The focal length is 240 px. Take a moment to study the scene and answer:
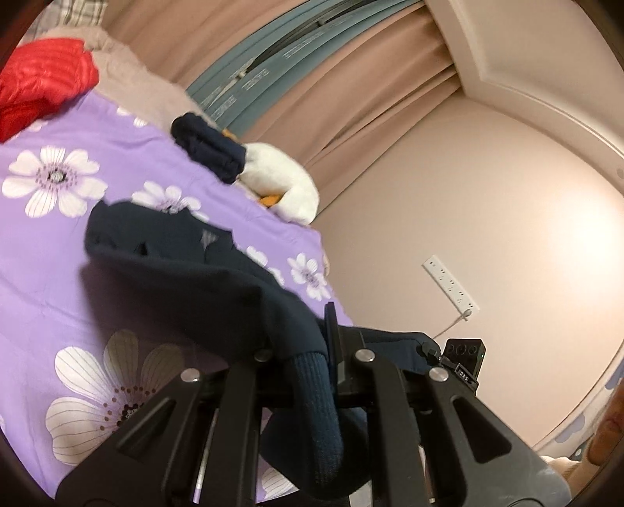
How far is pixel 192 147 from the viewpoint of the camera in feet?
2.122

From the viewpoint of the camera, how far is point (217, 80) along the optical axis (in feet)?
3.335

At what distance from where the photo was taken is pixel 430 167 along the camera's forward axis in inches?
58.08

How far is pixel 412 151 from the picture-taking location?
5.387 ft

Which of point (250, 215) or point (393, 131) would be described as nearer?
point (250, 215)

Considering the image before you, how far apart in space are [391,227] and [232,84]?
1.340 m

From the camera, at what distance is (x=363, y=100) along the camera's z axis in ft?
4.658

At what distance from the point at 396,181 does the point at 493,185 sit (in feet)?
2.322

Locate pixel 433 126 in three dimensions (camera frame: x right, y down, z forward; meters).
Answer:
(1.001, -1.013, 1.608)

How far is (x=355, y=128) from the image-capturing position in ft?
5.079

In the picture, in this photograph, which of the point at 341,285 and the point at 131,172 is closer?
the point at 131,172

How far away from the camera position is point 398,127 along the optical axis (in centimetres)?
166.3

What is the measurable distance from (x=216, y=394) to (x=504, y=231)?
4.654 feet

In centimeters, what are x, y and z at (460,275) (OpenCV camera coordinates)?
(76.5, 13.6, 106.8)

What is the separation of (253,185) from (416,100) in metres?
1.554

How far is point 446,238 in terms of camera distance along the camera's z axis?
1208 millimetres

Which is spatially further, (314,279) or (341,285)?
(341,285)

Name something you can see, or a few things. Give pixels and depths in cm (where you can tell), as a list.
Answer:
- power strip (451, 286): 107.6 cm
- purple floral bed (59, 242)
- navy sweater (183, 265)
